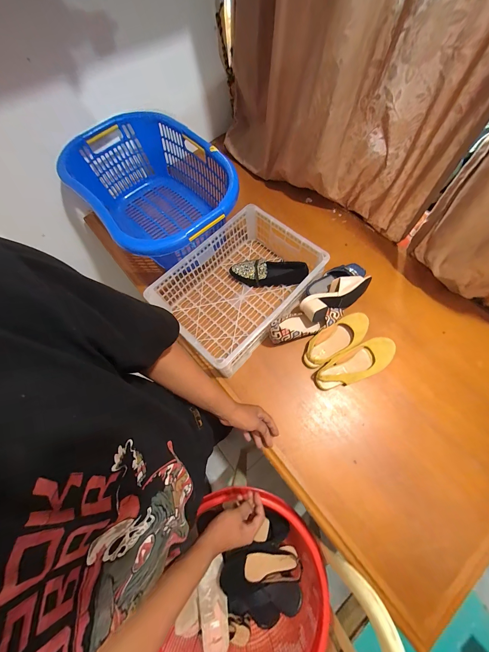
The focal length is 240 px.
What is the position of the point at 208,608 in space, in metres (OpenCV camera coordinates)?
(-0.087, 0.682, 0.611)

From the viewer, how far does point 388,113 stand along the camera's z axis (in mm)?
548

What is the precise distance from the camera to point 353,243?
2.767 ft

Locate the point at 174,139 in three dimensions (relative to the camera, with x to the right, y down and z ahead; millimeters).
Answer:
(-243, -655, 852)

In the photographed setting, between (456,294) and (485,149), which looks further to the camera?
(456,294)

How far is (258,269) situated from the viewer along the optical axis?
78.8cm

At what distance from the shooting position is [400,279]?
781 mm

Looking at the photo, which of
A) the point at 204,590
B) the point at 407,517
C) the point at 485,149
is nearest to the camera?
the point at 485,149

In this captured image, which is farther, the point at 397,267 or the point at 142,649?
the point at 397,267

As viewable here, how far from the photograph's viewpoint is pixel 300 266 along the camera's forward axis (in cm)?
76.7

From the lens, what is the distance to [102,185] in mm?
952

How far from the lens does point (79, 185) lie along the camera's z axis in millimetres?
741

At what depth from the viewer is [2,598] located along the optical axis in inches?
6.17

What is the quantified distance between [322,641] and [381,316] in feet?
2.71

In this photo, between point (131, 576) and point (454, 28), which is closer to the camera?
point (131, 576)

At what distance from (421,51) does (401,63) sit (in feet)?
0.11

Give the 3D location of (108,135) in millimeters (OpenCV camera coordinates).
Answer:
(-480, -680, 869)

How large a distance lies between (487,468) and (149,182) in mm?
1408

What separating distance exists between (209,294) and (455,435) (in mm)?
786

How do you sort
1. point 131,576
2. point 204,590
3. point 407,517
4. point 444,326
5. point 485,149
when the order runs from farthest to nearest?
1. point 444,326
2. point 204,590
3. point 407,517
4. point 485,149
5. point 131,576

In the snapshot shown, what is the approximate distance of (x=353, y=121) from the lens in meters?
0.62

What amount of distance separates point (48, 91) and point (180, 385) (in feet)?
3.44

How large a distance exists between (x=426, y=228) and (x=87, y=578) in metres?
0.98
